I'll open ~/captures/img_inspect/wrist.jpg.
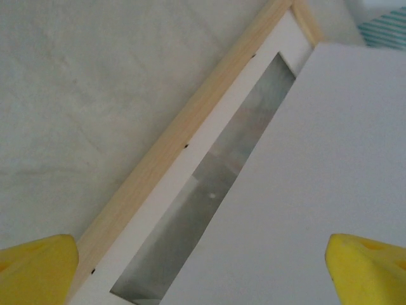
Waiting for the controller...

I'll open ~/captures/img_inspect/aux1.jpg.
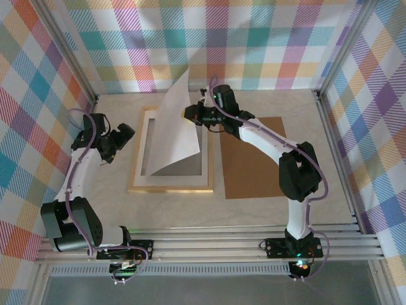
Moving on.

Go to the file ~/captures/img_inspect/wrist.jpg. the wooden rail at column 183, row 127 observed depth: 228 millimetres
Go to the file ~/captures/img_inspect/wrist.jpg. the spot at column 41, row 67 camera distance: 194 millimetres
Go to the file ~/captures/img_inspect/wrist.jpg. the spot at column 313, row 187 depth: 202 millimetres
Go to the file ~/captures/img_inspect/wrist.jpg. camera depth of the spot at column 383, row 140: 205 millimetres
